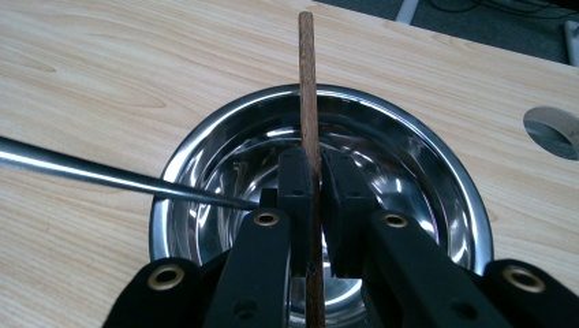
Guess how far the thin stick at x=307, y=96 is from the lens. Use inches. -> 4.5 in
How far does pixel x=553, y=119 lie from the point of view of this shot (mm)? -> 233 mm
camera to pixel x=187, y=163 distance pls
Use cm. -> 13.3 cm
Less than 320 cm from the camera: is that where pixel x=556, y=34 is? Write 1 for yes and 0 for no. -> 1
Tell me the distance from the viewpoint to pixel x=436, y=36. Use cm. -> 27.2 cm
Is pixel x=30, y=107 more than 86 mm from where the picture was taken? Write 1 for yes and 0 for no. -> 1
